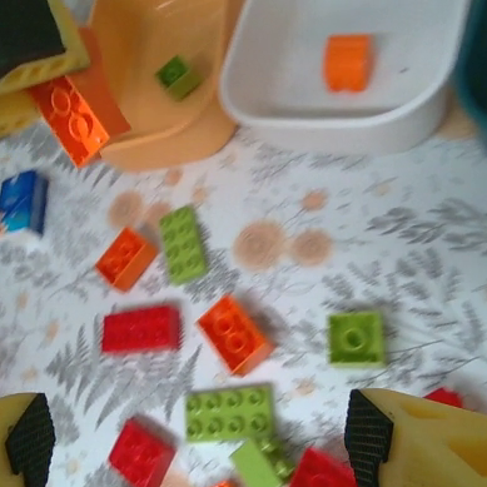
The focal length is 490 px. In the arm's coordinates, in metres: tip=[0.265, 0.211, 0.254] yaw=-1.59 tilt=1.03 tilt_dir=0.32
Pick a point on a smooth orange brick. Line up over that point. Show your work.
Smooth orange brick: at (235, 337)
Where the gripper would land: (405, 461)
Error right in the picture ~ -0.092 m
Error up in the picture ~ 0.081 m
Picture right, in the arm's axes = (cos(yaw), sin(yaw)) = (cos(-1.59), sin(-1.59)) = (-0.019, -1.000)
Picture up, in the arm's axes = (-sin(yaw), cos(yaw)) = (1.000, -0.019)
Move = error right * picture right + error up * picture up = -0.092 * (-0.019, -1.000) + 0.081 * (1.000, -0.019) = (0.083, 0.090) m
New position = tip + move = (0.265, 0.211) + (0.083, 0.090) = (0.348, 0.301) m
Length of the move = sqrt(0.083**2 + 0.090**2) = 0.122 m
Lined up already (within 0.02 m)? 0.122 >= 0.02, so no
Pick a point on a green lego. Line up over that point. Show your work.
Green lego: at (228, 415)
Where the gripper would land: (405, 461)
Error right in the picture ~ -0.106 m
Error up in the picture ~ 0.033 m
Picture right, in the arm's axes = (cos(yaw), sin(yaw)) = (cos(-1.59), sin(-1.59)) = (-0.019, -1.000)
Picture up, in the arm's axes = (-sin(yaw), cos(yaw)) = (1.000, -0.019)
Move = error right * picture right + error up * picture up = -0.106 * (-0.019, -1.000) + 0.033 * (1.000, -0.019) = (0.035, 0.105) m
New position = tip + move = (0.265, 0.211) + (0.035, 0.105) = (0.300, 0.316) m
Length of the move = sqrt(0.035**2 + 0.105**2) = 0.111 m
Lined up already (within 0.02 m)? 0.111 >= 0.02, so no
